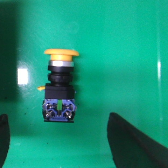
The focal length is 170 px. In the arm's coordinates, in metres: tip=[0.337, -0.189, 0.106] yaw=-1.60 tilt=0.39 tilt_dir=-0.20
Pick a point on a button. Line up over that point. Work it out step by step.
Button: at (59, 91)
Where the gripper would land: (57, 111)
Offset right in the picture ≈ 0.002 m
Offset up in the picture ≈ 0.021 m
Picture right, in the arm's axes = (cos(yaw), sin(yaw)) = (cos(-1.60), sin(-1.60)) = (-0.029, -1.000)
Picture up, in the arm's axes = (-sin(yaw), cos(yaw)) = (1.000, -0.029)
Move = offset right · picture right + offset up · picture up = 0.002 · (-0.029, -1.000) + 0.021 · (1.000, -0.029) = (0.021, -0.003) m
Goal = tip + move = (0.337, -0.189) + (0.021, -0.003) = (0.358, -0.192) m
Distance to move = √(0.021² + (-0.003)²) = 0.021 m
Lined up before moving (within 0.02 m)? 0.021 ≥ 0.02, so no
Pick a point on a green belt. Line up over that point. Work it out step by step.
Green belt: at (115, 52)
Where the gripper would land: (57, 111)
Offset right in the picture ≈ 0.079 m
Offset up in the picture ≈ 0.069 m
Picture right, in the arm's axes = (cos(yaw), sin(yaw)) = (cos(-1.60), sin(-1.60)) = (-0.029, -1.000)
Picture up, in the arm's axes = (-sin(yaw), cos(yaw)) = (1.000, -0.029)
Move = offset right · picture right + offset up · picture up = 0.079 · (-0.029, -1.000) + 0.069 · (1.000, -0.029) = (0.067, -0.081) m
Goal = tip + move = (0.337, -0.189) + (0.067, -0.081) = (0.404, -0.270) m
Distance to move = √(0.067² + (-0.081)²) = 0.105 m
Lined up before moving (within 0.02 m)? 0.105 ≥ 0.02, so no
